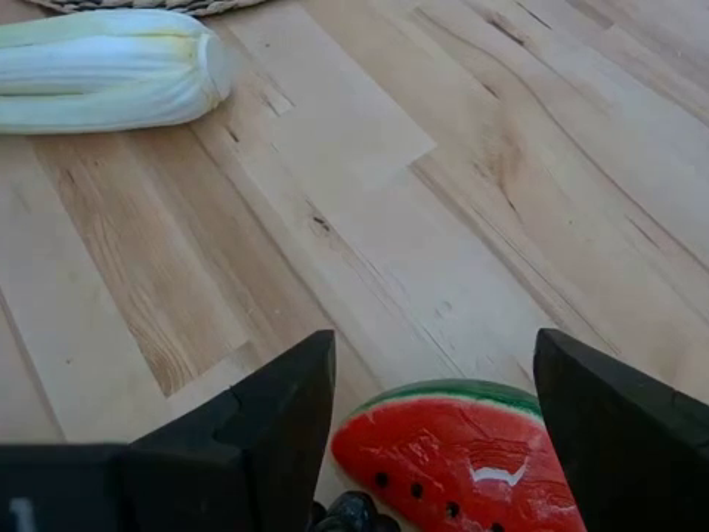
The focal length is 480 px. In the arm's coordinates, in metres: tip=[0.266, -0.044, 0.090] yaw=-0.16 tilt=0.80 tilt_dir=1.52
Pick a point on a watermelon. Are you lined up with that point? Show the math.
Watermelon: pixel (443, 448)
Where the gripper would land if lowered straight down: (446, 398)
Error right in the picture: about -0.001 m
Error up in the picture: about -0.016 m
Picture right, in the arm's axes = (cos(yaw), sin(yaw)) = (cos(-0.16), sin(-0.16)) = (0.987, -0.159)
Picture up, in the arm's axes = (-sin(yaw), cos(yaw)) = (0.159, 0.987)
Move = error right * picture right + error up * picture up = -0.001 * (0.987, -0.159) + (-0.016) * (0.159, 0.987) = (-0.004, -0.016) m
Target = tip + move = (0.266, -0.044) + (-0.004, -0.016) = (0.262, -0.060) m
Length of the move = sqrt((-0.004)^2 + (-0.016)^2) = 0.016 m
Lined up (within 0.02 m)? 0.016 < 0.02, so yes
